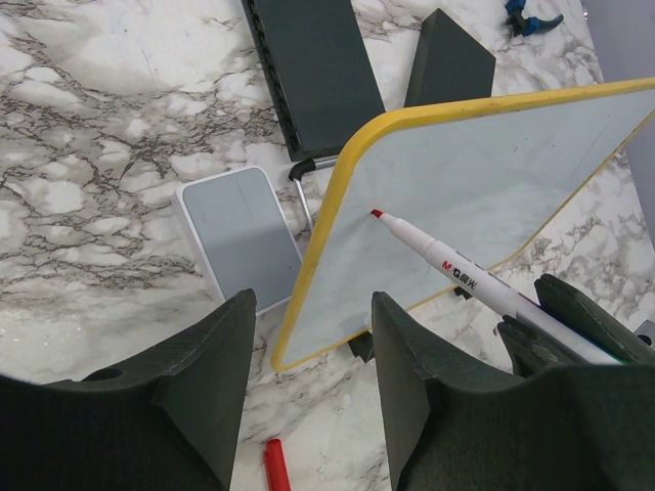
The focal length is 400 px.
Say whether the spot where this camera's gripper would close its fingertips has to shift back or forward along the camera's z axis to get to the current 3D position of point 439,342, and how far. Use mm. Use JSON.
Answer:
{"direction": "back", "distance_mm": 53}

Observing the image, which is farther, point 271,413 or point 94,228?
point 271,413

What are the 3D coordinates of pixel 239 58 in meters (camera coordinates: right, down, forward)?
(-0.075, -0.159, 0.330)

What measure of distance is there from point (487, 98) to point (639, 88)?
5.75 inches

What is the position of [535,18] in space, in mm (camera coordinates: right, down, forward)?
(283, -320, 548)

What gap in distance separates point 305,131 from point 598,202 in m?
0.51

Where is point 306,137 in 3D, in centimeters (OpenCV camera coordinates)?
(-2.0, -9.2, 32.5)

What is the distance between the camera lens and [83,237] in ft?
0.83

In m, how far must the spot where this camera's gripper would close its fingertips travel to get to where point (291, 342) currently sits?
0.11

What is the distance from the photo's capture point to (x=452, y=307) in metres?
0.41

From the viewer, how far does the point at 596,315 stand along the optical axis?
11.6 cm

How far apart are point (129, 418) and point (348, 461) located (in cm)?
31.1

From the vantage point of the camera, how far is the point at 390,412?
10.6cm

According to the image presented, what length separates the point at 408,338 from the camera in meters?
0.10

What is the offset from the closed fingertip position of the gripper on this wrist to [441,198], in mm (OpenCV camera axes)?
(64, -45, 57)

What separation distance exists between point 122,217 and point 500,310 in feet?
0.80

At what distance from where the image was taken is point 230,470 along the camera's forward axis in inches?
4.45

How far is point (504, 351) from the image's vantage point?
442 millimetres

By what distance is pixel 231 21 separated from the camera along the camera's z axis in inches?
13.05

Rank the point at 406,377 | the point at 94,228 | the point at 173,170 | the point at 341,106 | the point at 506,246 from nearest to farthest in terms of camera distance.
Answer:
1. the point at 406,377
2. the point at 94,228
3. the point at 173,170
4. the point at 341,106
5. the point at 506,246

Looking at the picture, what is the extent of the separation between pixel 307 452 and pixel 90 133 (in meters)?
0.28

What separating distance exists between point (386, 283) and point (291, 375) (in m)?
0.11

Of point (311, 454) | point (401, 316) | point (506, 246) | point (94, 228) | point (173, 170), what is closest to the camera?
point (401, 316)

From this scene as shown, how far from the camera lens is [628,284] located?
2.017 ft

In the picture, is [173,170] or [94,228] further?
[173,170]

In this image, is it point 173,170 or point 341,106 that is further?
point 341,106

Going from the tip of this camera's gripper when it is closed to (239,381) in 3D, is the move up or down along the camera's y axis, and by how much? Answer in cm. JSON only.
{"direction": "down", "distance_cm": 2.1}
